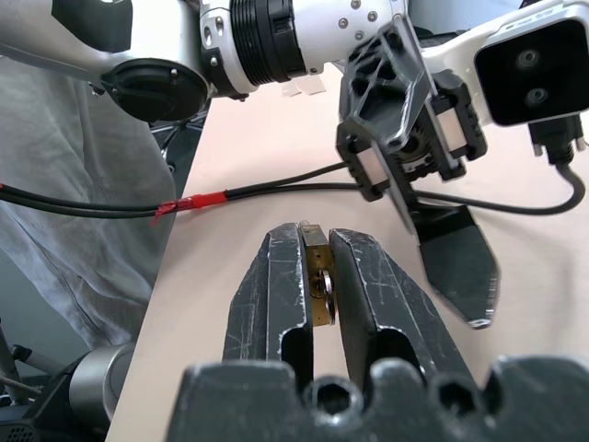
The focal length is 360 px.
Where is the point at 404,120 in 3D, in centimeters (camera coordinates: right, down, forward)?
(4.0, -3.4, 12.7)

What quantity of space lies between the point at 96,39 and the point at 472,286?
23.4 centimetres

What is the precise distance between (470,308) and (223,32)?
0.658 feet

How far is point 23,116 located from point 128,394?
1.407 feet

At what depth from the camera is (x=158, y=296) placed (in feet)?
0.870

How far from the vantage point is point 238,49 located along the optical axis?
0.732ft

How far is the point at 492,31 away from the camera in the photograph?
15.7cm

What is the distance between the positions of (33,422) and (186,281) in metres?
0.176

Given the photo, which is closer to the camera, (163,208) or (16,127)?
(163,208)

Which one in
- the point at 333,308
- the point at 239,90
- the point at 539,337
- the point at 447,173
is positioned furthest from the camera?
the point at 239,90

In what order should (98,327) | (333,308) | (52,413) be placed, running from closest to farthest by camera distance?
(333,308), (52,413), (98,327)

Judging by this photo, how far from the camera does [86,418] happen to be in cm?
32.6

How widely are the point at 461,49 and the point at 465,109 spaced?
0.037 metres

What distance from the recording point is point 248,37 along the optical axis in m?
0.219

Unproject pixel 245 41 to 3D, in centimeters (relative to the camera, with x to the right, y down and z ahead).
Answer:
(-2.8, -10.6, 22.0)

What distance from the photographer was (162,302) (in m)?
0.262

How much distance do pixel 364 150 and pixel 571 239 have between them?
0.636 ft

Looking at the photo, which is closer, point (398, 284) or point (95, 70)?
point (398, 284)

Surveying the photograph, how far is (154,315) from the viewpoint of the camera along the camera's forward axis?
0.833 ft

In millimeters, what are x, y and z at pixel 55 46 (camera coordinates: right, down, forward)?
(-135, -98, 207)

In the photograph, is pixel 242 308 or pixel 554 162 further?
pixel 554 162

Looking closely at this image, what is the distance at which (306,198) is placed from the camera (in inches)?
12.91

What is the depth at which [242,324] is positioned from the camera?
63 millimetres
